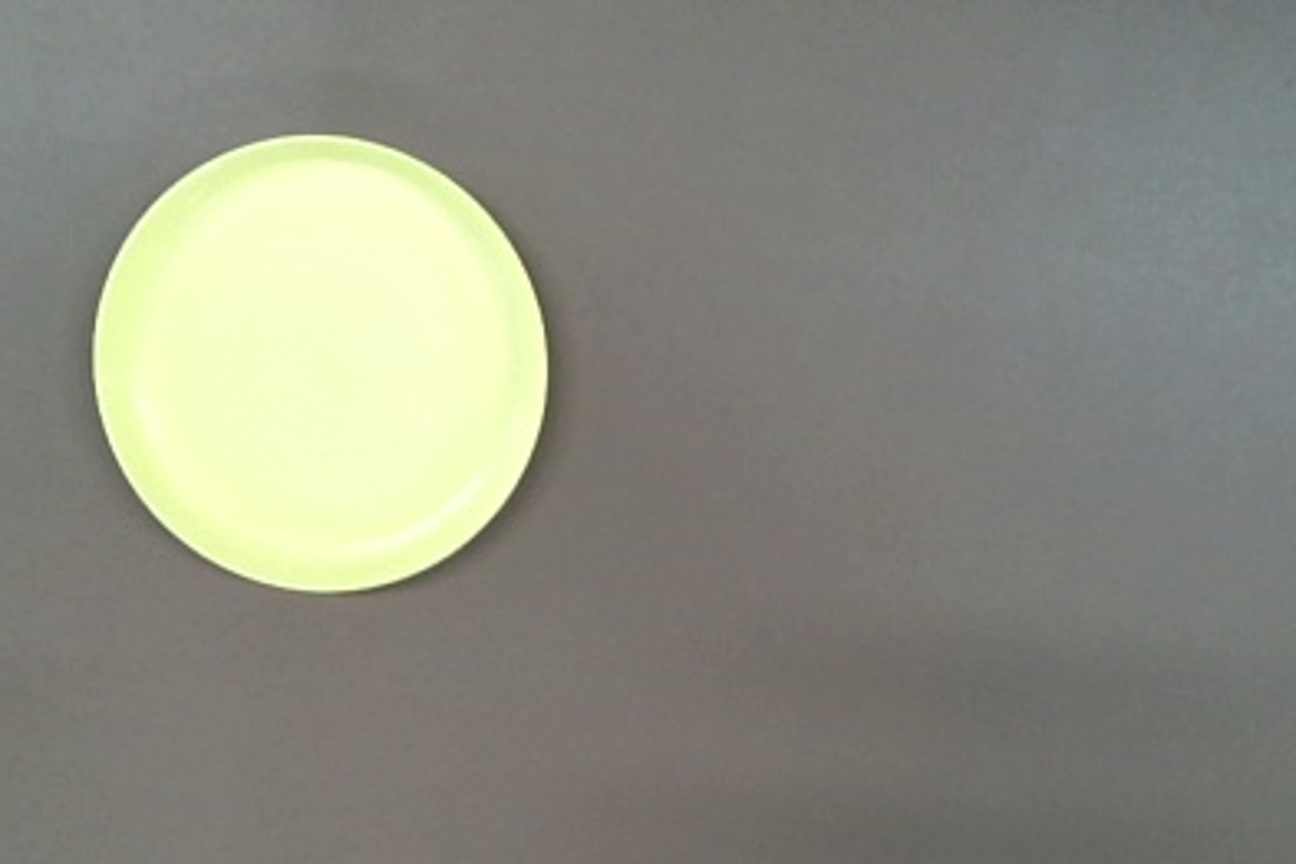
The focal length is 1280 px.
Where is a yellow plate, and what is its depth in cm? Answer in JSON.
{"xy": [321, 361], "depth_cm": 53.5}
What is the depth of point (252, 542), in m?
0.547
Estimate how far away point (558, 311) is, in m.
0.533
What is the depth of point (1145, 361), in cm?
53.4
